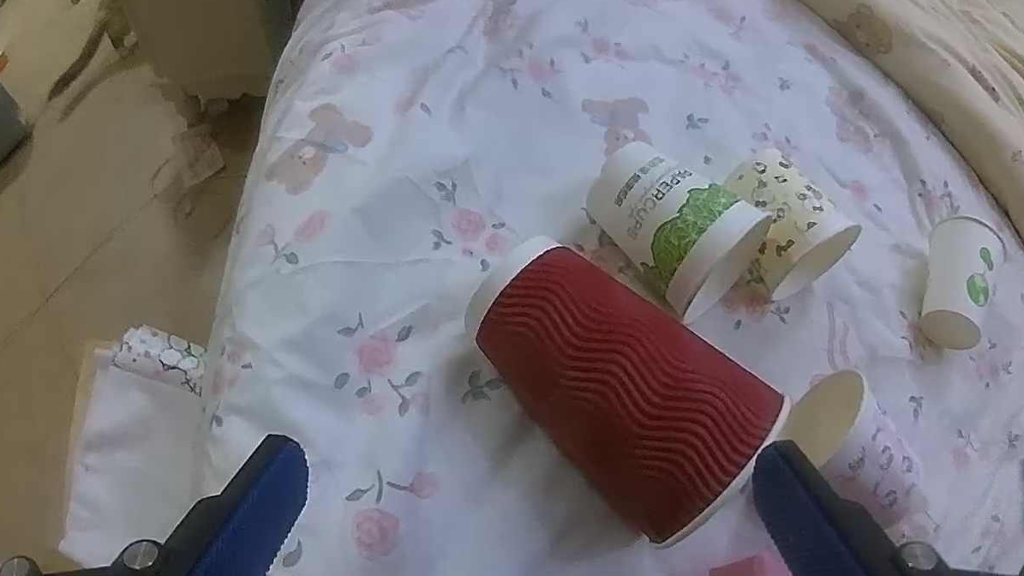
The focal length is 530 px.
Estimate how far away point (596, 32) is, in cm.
38.1
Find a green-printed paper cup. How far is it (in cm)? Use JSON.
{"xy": [689, 238], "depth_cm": 23.8}
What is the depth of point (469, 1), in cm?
37.5
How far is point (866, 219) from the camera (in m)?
0.35
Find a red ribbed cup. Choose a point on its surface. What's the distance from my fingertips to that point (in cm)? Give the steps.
Where the fingertips would meet: at (527, 429), depth ≈ 13.1 cm
Red ribbed cup: at (655, 416), depth ≈ 18.4 cm
Ahead = object depth - fingertip depth = 18.4 - 13.1 = 5.3 cm
Right of the fingertips ≈ 4.7 cm
Down from the fingertips ≈ 1.0 cm
Straight-line distance = sqrt(ahead^2 + right^2 + down^2) = sqrt(5.3^2 + 4.7^2 + 1.0^2) = 7.2 cm
